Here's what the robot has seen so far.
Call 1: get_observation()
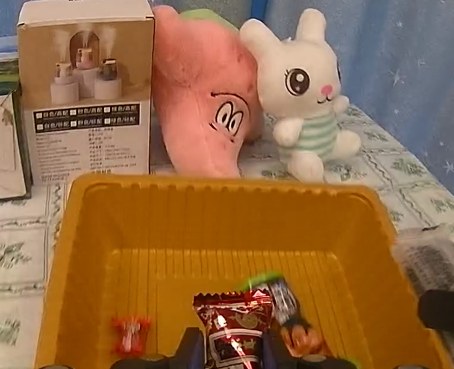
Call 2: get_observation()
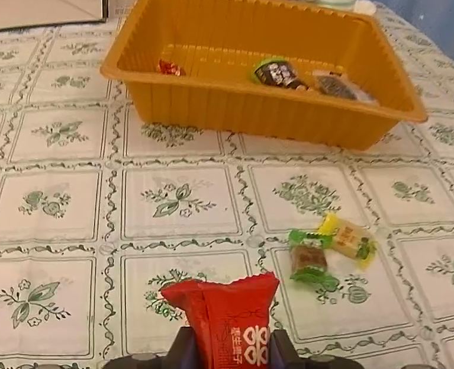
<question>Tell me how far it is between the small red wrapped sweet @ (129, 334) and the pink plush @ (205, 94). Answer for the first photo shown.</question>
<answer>about 26.8 cm</answer>
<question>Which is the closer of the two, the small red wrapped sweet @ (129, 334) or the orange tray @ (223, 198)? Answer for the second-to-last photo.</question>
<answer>the small red wrapped sweet</answer>
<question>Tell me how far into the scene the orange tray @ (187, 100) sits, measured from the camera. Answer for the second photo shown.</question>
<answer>about 35.3 cm</answer>
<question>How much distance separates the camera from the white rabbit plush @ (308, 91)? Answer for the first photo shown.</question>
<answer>about 45.9 cm</answer>
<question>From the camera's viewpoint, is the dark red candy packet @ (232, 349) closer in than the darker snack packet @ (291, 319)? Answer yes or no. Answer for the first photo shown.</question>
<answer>yes</answer>
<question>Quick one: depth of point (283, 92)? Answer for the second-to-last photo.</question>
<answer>about 45.6 cm</answer>
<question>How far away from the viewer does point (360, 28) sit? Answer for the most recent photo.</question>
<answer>about 47.5 cm</answer>
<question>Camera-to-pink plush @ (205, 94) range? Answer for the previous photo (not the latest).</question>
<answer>about 46.5 cm</answer>
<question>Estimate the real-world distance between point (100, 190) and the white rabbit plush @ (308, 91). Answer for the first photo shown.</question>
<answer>about 24.2 cm</answer>
